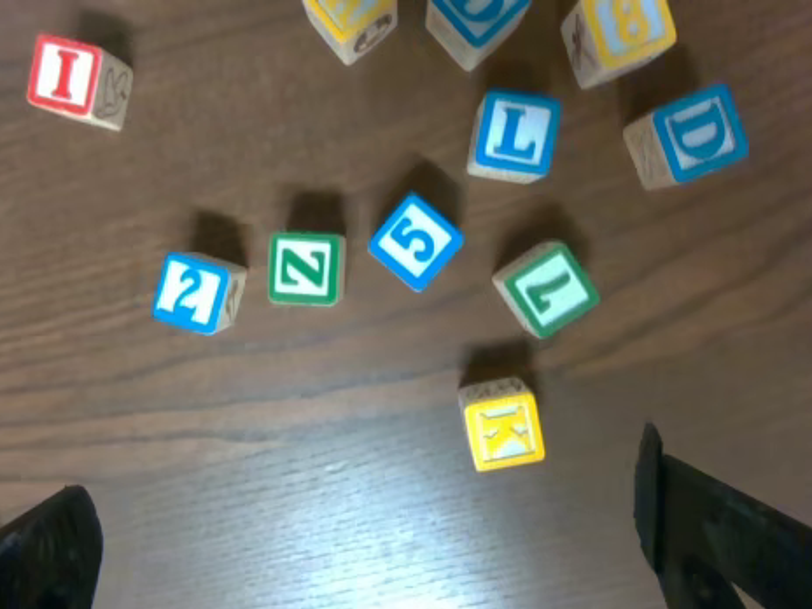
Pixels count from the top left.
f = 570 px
### How far apart are the jaw tips and the yellow-topped cube at (499, 401) in centimeters? A rough figure will do. Spell it out.
Sixteen centimetres

### how much left or right till im lined up with the red-lettered cube at (79, 88)
(in centimeters) A rough figure will do. Spell it out.
Left twelve centimetres

### Still short of the red-lettered cube at (79, 88) after the jaws advance 35 centimetres straight ahead? Write 1 for yes and 0 for no.
0

### My hand camera: how far up or down to the red-lettered cube at (79, 88) from my aim in centimeters? A rough figure will do. Spell it out.
Up six centimetres

